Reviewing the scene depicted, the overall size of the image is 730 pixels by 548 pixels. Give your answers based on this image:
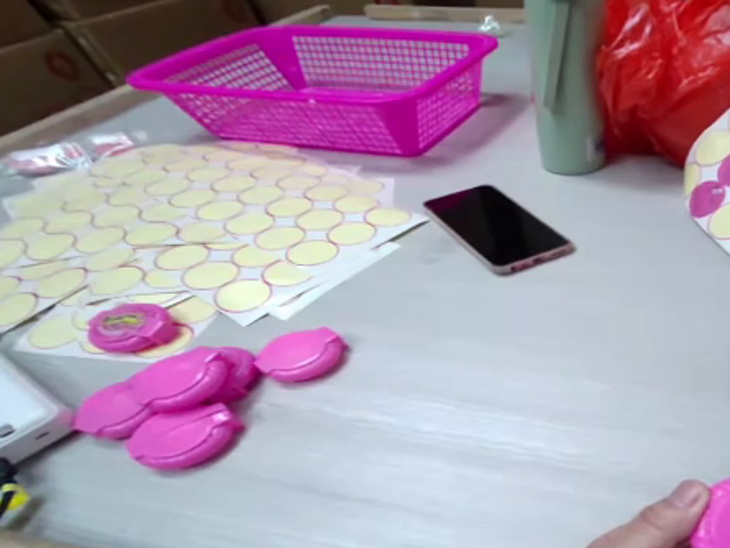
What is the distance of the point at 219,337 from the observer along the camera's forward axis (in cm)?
45.7

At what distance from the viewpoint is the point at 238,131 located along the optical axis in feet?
2.528

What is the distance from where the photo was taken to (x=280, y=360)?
39.0 cm

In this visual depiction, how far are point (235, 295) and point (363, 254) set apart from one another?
0.107 meters

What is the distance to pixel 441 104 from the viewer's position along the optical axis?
0.643m

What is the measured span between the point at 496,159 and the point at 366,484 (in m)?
0.469

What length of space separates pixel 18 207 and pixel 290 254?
1.084 feet

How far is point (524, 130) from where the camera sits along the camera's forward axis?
0.654 m

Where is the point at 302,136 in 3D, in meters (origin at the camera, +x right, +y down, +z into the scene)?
(-0.055, -0.201, 0.719)

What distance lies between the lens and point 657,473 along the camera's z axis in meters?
0.237

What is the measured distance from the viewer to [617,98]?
1.458 feet

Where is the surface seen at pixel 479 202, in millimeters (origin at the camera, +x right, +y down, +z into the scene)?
(108, -92, 521)

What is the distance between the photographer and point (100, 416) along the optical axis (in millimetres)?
398

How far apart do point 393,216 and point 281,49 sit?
47.0 centimetres

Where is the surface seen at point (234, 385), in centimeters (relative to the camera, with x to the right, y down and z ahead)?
(-8.0, 9.9, 38.4)

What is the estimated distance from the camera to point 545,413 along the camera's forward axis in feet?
0.976
